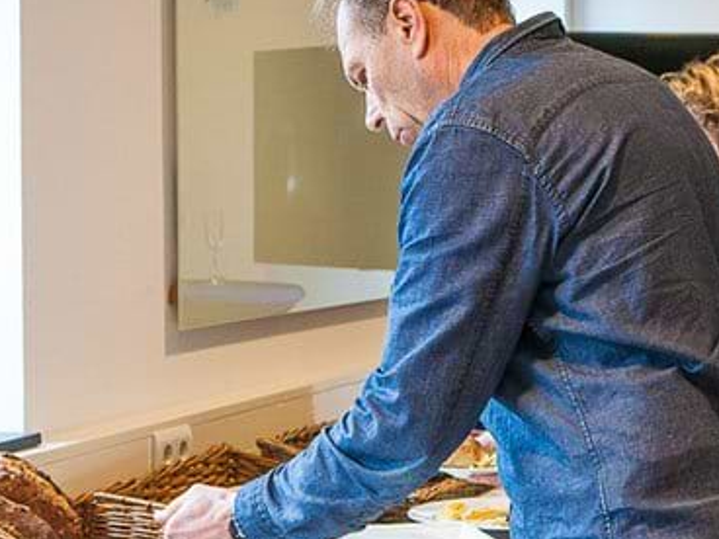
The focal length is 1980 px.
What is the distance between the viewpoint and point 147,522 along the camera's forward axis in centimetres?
283

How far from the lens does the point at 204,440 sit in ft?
12.0

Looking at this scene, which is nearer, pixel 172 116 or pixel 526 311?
pixel 526 311

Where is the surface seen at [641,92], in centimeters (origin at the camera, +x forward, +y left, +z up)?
(180, -26, 16)

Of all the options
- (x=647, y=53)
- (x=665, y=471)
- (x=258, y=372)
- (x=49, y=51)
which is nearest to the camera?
(x=665, y=471)

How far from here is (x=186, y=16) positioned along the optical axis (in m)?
3.69

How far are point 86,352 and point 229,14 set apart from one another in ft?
2.69

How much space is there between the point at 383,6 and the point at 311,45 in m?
2.37

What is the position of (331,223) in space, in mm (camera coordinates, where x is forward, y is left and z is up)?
(4443, 64, 103)

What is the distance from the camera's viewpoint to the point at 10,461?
273cm

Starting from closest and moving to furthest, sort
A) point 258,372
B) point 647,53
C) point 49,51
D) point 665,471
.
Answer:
point 665,471
point 49,51
point 258,372
point 647,53

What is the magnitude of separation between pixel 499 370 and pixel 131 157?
186 cm

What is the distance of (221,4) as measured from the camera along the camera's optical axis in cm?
383

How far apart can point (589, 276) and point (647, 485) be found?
19 cm

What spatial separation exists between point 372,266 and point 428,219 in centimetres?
295

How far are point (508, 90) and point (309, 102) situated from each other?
2560mm

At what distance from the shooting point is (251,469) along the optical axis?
11.3 ft

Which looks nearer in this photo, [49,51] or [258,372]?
[49,51]

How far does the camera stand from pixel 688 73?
3193 millimetres

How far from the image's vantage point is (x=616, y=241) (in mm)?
1731

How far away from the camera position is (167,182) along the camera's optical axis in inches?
145

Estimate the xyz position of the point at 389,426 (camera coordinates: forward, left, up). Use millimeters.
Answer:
(1809, -28, -144)
